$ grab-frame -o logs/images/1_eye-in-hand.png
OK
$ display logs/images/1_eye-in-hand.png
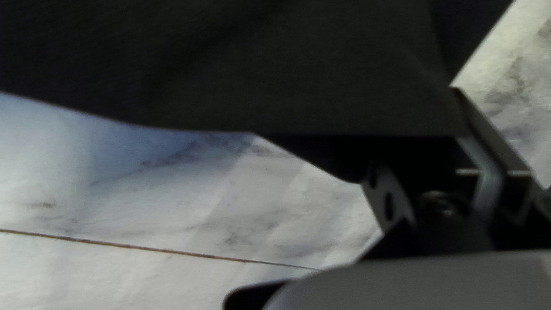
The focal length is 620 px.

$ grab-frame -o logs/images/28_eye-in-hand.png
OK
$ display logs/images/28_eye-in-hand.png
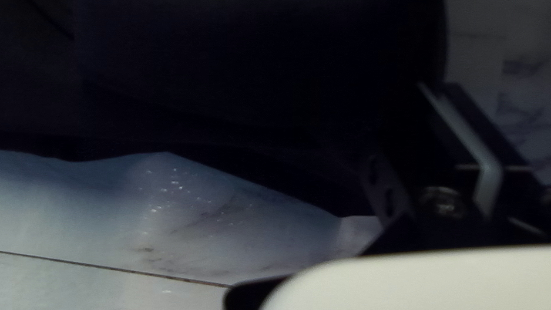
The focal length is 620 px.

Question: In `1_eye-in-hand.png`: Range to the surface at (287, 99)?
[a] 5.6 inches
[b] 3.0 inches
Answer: a

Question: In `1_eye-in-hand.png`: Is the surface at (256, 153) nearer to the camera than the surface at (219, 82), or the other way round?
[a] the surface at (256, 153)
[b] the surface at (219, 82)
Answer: b

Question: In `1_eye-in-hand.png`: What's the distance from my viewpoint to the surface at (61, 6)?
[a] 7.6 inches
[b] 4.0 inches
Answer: b

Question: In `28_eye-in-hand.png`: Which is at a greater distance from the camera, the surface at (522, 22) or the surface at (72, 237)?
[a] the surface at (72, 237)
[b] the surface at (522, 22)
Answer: b

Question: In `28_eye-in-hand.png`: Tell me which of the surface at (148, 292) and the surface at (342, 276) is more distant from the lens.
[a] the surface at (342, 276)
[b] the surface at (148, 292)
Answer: b

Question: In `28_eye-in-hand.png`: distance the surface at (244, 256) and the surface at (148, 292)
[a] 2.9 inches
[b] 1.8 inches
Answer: b

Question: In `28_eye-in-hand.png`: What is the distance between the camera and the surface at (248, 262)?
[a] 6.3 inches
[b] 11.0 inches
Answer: b

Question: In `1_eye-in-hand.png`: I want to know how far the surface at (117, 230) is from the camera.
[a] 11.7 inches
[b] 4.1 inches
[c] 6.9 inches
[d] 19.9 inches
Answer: c

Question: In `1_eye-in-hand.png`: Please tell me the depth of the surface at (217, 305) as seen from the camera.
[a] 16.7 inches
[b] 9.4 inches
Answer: b

